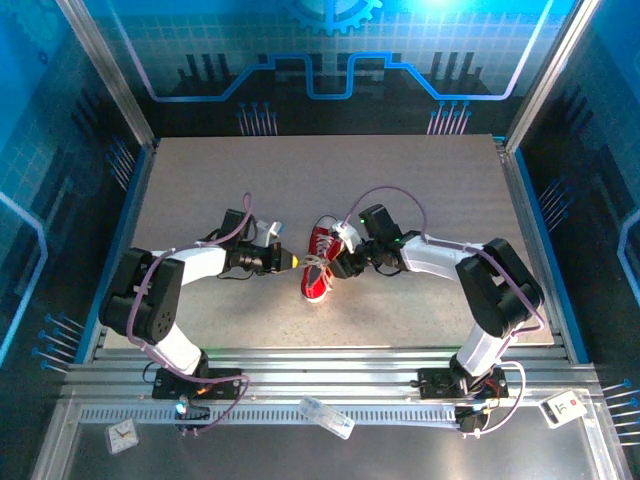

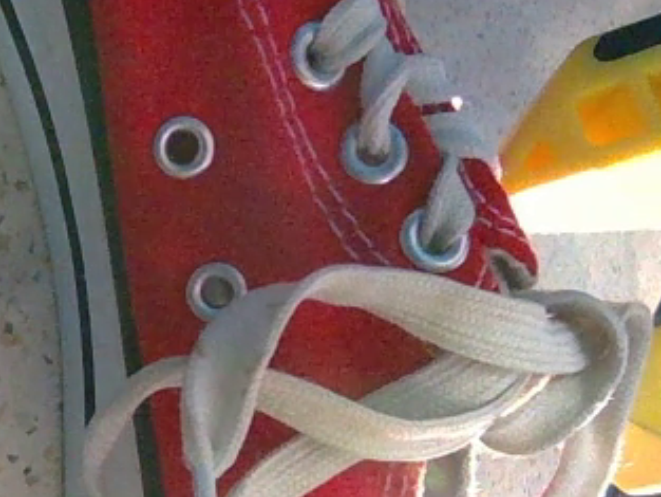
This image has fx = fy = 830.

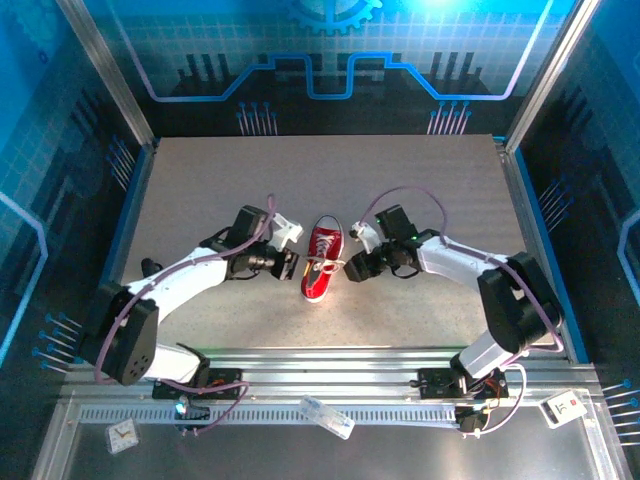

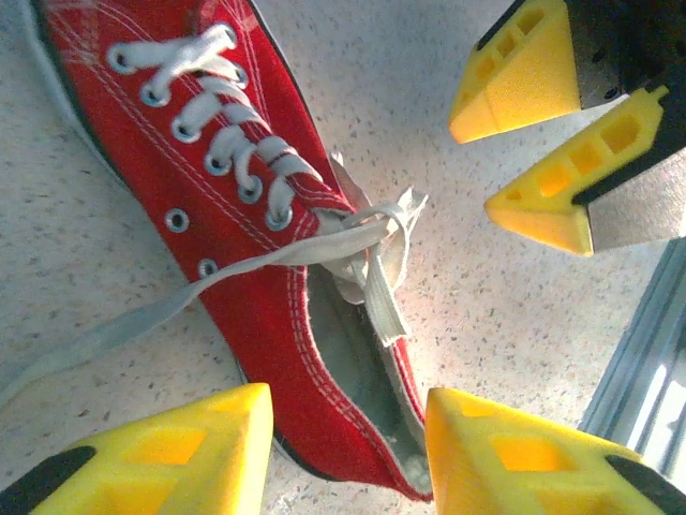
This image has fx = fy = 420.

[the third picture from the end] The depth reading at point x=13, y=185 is 0.13 m.
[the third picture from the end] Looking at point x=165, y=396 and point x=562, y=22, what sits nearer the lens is point x=165, y=396.
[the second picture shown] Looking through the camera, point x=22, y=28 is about 0.12 m away.
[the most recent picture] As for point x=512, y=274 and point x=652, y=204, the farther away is point x=512, y=274.
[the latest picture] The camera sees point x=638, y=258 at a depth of 0.33 m.
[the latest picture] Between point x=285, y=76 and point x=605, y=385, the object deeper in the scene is point x=605, y=385.
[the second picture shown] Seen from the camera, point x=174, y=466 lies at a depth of 0.12 m.
